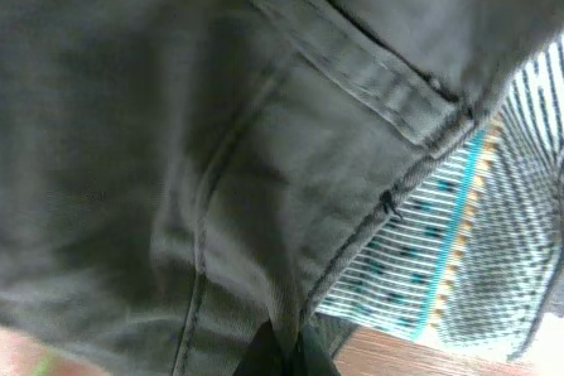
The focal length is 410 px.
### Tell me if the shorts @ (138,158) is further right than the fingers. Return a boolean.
false

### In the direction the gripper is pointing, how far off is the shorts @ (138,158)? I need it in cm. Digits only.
8.1

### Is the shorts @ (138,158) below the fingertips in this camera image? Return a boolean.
false

